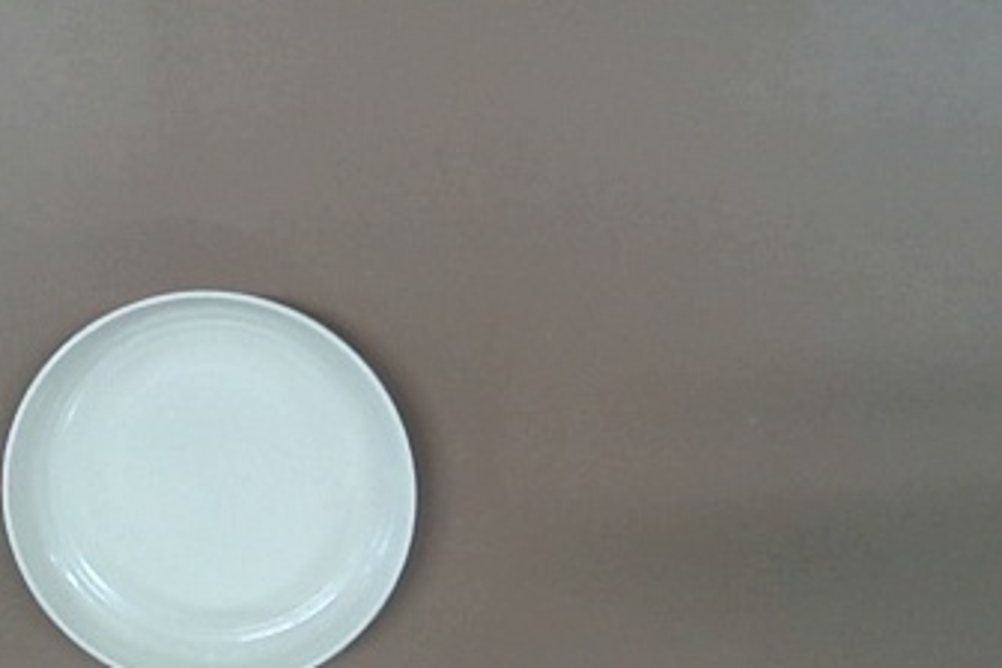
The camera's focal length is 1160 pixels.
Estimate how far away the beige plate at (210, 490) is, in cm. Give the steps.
Real size: about 20.0 cm
Edge pixels: (4, 469), (416, 515)
Size in pixels = sqrt((416 - 4)^2 + (515 - 469)^2) = 415 px
Distance from the camera = focal length * real size / size in pixels = 1160 * 20.0 / 415 = 55.9 cm
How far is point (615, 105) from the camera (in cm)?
54.2
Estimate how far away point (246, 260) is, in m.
0.56
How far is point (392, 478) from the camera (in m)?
0.56
